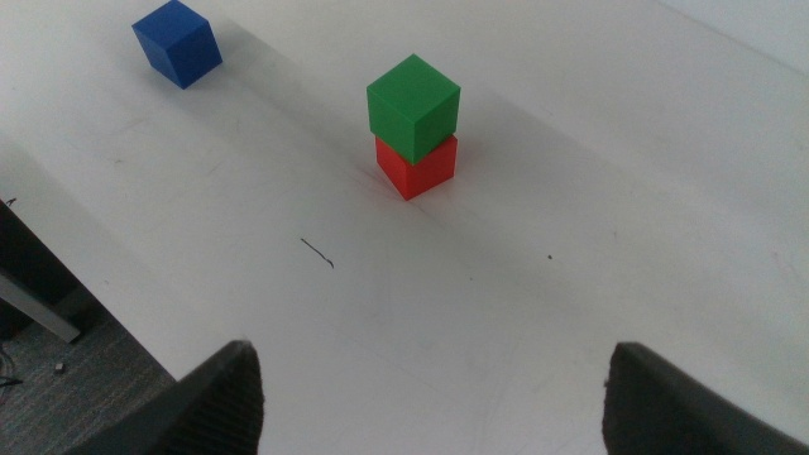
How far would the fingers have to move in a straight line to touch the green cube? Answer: It measures 317mm.
